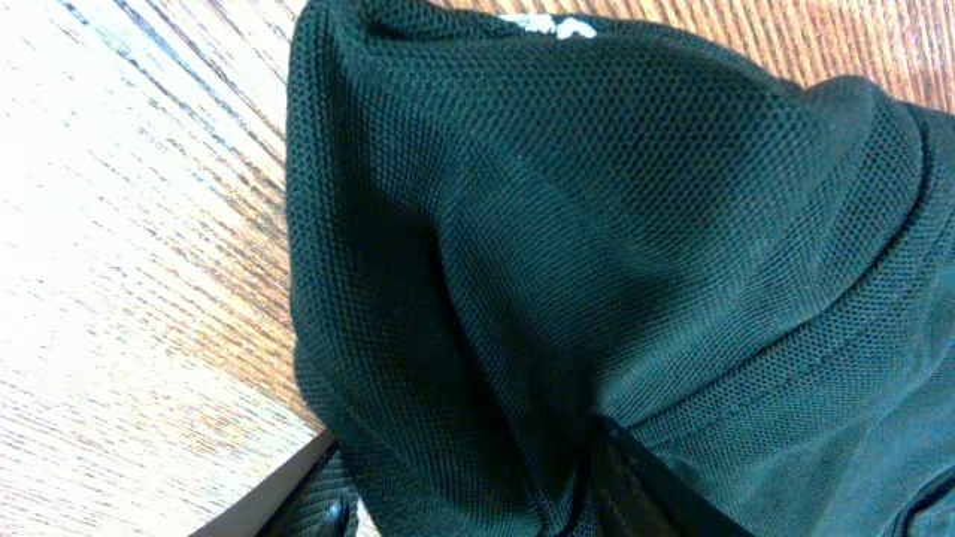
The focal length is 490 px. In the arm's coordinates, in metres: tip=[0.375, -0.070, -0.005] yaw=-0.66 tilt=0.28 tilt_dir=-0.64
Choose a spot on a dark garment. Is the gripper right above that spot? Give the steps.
Dark garment: at (621, 231)
Going straight down, the gripper lands at: (473, 440)
Offset right in the image ≈ 0.022 m
Offset up in the image ≈ 0.045 m
Image right, in the arm's axes = (cos(yaw), sin(yaw)) = (cos(-0.66), sin(-0.66)) = (0.790, -0.613)
Image up, in the arm's axes = (-sin(yaw), cos(yaw)) = (0.613, 0.790)
Move = offset right × image right + offset up × image up = 0.022 × (0.790, -0.613) + 0.045 × (0.613, 0.790) = (0.045, 0.022) m
Target = tip + move = (0.375, -0.070) + (0.045, 0.022) = (0.420, -0.048) m
Length of the move = √(0.045² + 0.022²) = 0.050 m
Lined up (within 0.02 m)? 0.050 ≥ 0.02, so no
